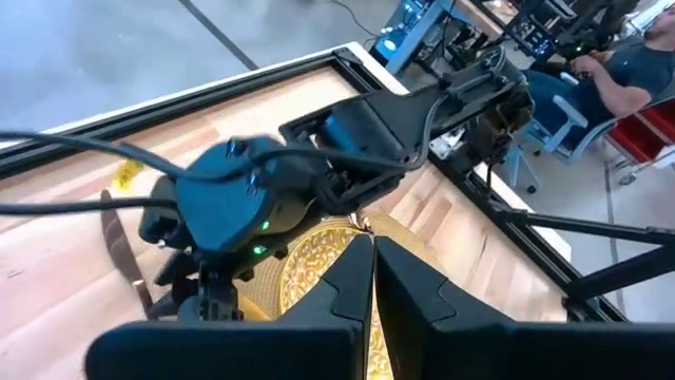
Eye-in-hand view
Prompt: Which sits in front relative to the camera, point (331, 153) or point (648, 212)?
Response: point (331, 153)

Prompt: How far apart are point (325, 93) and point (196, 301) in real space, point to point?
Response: 0.535 metres

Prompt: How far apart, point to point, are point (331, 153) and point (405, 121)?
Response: 0.079 metres

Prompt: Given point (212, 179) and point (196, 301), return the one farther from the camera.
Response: point (196, 301)

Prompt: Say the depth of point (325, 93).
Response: 0.701 metres

